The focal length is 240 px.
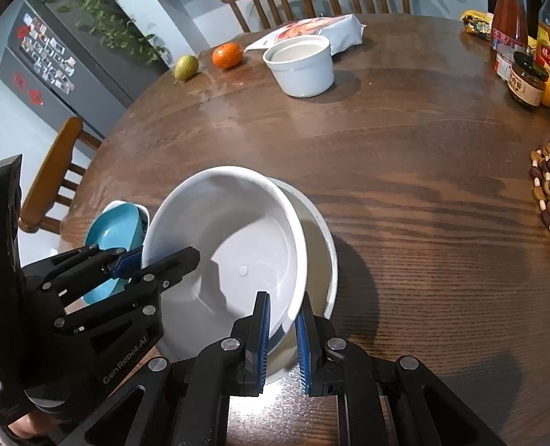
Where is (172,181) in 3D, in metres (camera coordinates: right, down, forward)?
(-0.138, -0.058, 0.297)

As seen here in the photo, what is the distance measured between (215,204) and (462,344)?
205 millimetres

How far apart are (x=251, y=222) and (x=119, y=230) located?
0.221m

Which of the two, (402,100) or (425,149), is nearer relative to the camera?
(425,149)

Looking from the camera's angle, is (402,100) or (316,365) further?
(402,100)

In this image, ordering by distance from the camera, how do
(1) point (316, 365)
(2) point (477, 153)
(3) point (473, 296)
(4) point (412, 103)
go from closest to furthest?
(1) point (316, 365)
(3) point (473, 296)
(2) point (477, 153)
(4) point (412, 103)

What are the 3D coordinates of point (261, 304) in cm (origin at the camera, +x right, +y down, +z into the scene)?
(-0.7, 3.7, 10.5)

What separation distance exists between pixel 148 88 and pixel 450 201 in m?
0.818

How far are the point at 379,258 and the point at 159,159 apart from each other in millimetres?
341

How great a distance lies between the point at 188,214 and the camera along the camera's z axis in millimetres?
160

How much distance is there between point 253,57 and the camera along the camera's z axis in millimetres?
400

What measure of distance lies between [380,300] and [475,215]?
0.113m

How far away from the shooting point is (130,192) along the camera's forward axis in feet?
1.086

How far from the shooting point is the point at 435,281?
0.468 ft

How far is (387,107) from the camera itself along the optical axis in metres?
0.227

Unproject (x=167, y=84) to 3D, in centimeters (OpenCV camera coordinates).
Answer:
(-29.0, -37.9, 52.1)

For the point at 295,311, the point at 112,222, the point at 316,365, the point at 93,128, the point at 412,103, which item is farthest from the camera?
the point at 93,128

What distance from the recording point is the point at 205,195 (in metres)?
0.155

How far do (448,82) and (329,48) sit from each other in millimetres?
168

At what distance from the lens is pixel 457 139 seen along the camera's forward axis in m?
0.181

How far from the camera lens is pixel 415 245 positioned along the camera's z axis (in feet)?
0.523

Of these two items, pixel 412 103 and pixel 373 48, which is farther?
pixel 373 48

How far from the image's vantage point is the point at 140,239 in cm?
23.6
